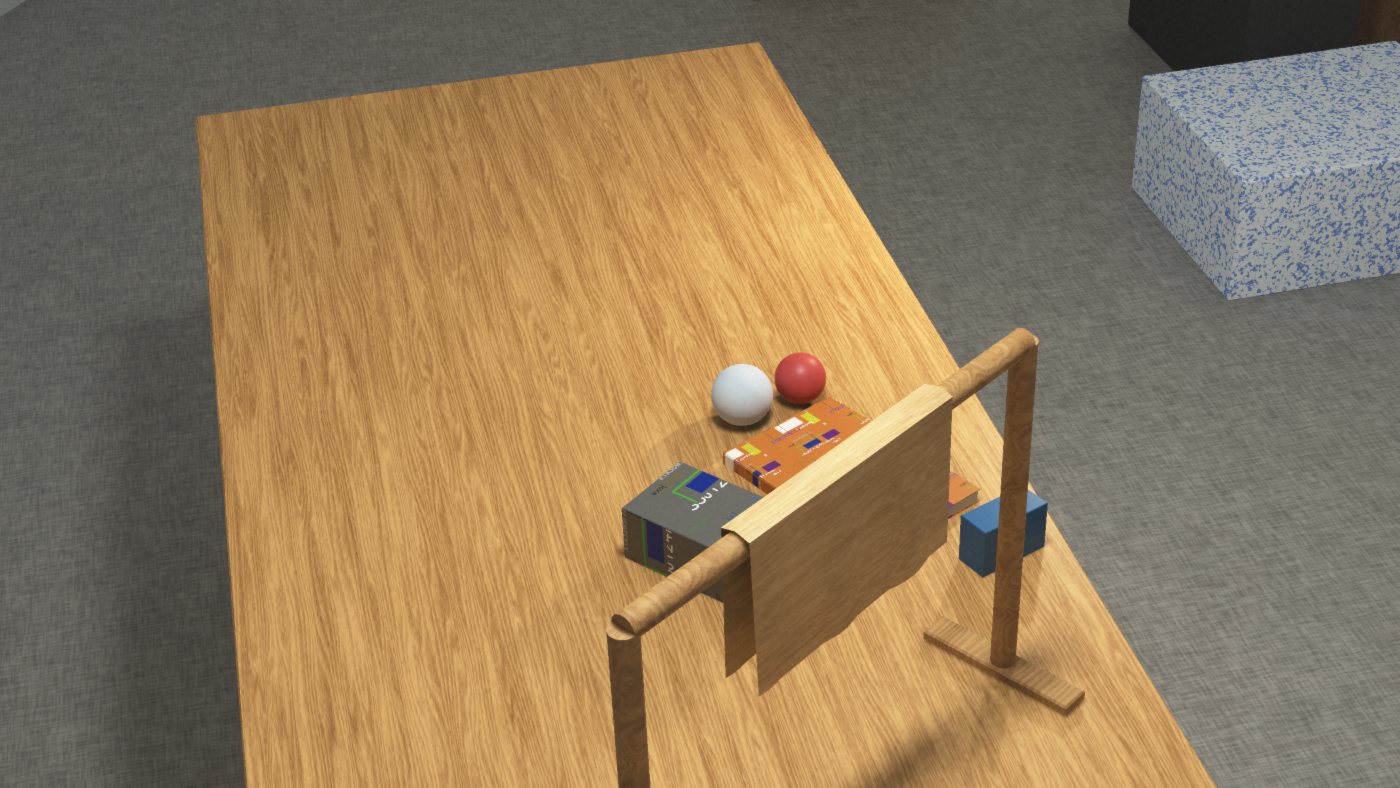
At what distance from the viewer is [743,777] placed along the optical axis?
5.934ft

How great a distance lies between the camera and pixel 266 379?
2.348 metres

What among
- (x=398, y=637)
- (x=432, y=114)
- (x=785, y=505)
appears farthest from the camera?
(x=432, y=114)

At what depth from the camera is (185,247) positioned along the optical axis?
4.048m

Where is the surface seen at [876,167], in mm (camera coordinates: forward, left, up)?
(4221, -360, 462)

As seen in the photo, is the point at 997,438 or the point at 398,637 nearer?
the point at 398,637

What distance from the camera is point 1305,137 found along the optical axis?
12.281 feet

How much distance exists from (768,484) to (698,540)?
0.174 metres

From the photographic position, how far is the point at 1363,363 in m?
3.584

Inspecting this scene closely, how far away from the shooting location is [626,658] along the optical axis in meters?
1.427

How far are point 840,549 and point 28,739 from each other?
5.753 ft

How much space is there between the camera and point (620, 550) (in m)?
2.073

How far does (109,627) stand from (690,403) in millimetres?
1261

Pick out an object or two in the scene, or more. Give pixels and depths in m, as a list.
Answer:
- ball [800, 378]: 2.235 m

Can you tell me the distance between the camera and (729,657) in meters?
1.572

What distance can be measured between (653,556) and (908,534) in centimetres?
44.6

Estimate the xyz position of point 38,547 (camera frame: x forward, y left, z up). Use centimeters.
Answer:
(328.5, 104.9, -24.3)

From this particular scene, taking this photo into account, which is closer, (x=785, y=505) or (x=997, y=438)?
(x=785, y=505)
